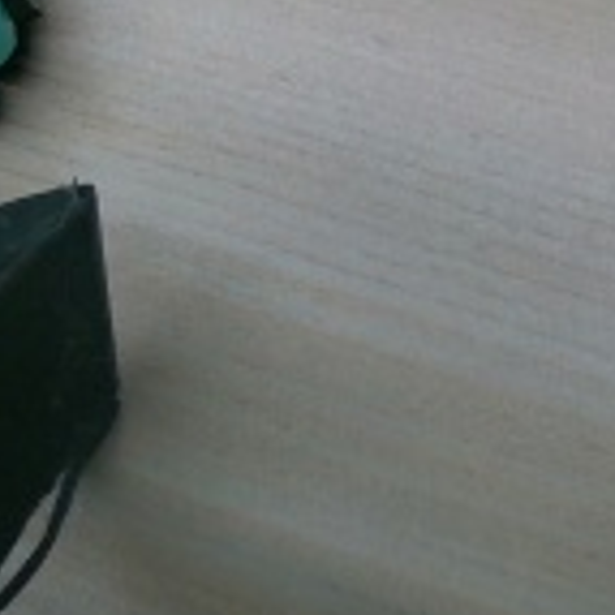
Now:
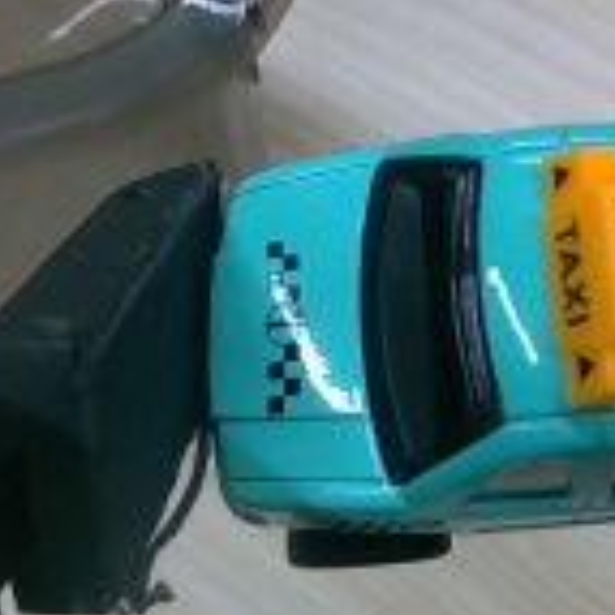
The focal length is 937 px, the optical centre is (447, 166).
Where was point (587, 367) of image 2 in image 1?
moved
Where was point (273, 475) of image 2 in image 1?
moved
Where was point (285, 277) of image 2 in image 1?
out of view
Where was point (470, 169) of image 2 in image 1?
moved
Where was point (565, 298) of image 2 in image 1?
moved
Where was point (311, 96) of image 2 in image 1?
out of view
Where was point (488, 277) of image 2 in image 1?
moved
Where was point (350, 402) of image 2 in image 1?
out of view
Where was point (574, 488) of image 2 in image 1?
on the gripper
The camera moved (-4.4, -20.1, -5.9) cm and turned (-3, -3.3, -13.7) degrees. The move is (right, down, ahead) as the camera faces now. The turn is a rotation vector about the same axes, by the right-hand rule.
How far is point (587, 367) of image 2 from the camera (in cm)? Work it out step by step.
Same point in image 1: it moved, so can't triangulate
Depth ≈ 6.7 cm
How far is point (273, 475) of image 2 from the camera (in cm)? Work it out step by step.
Same point in image 1: it moved, so can't triangulate
Depth ≈ 7.5 cm
